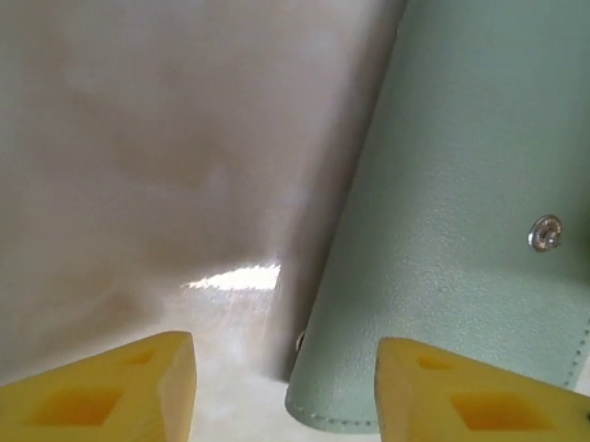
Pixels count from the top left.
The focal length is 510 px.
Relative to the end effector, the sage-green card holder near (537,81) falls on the right.
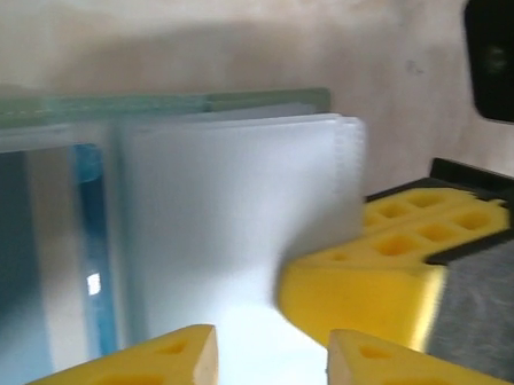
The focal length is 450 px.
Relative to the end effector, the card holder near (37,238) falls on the left.
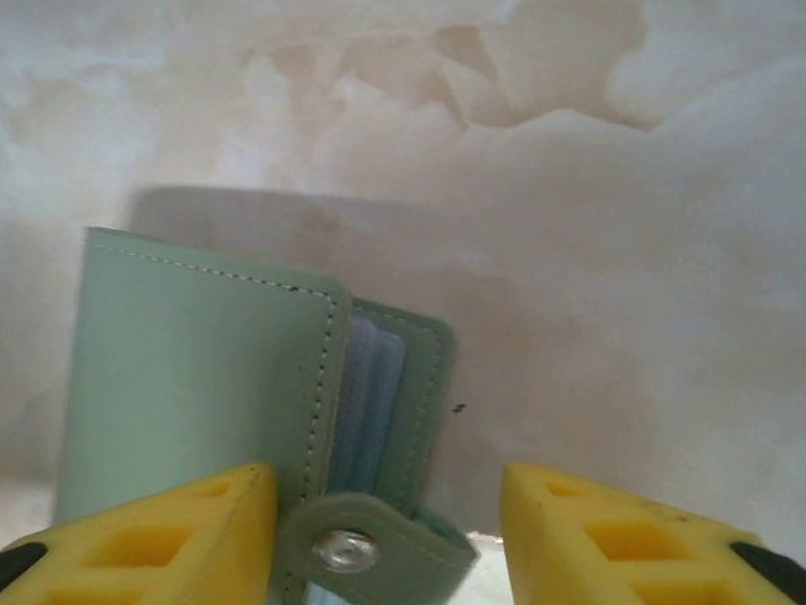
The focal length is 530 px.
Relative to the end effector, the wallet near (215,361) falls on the left.
